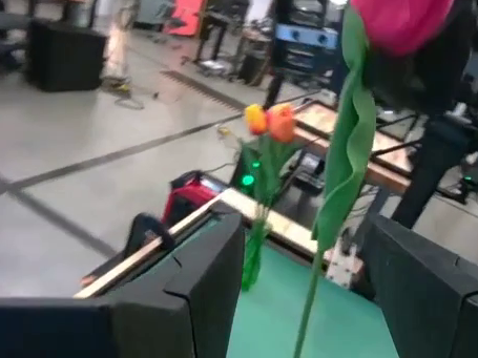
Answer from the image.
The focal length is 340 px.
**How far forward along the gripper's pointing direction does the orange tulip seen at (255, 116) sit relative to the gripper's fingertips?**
around 40.4 centimetres

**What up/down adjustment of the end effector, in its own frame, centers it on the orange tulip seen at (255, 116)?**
down: 3.9 centimetres

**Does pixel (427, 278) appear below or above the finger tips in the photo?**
below

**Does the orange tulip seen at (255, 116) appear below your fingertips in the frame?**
no

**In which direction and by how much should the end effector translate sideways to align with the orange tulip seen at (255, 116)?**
left: 4.4 centimetres

